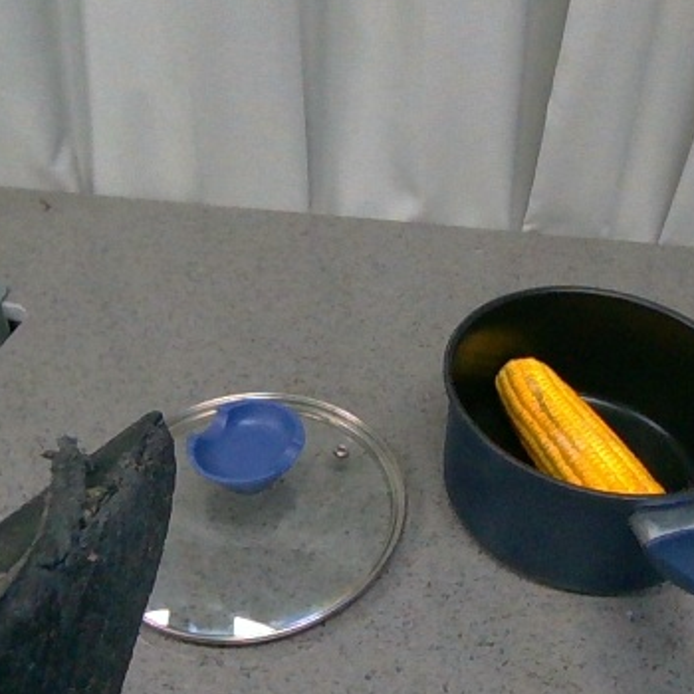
> What horizontal-and-vertical displacement aligns the gripper with the corn @ 570,443? Tell me briefly.
Slide 6.7 cm to the right and 21.0 cm down.
> In the direction the fingers point, how far is the corn @ 570,443 ahead of the jaws? Tell me briefly.
Something like 24.7 cm.
> you're the gripper. is the pot @ 667,383 less than 20 cm from your fingertips?
nope
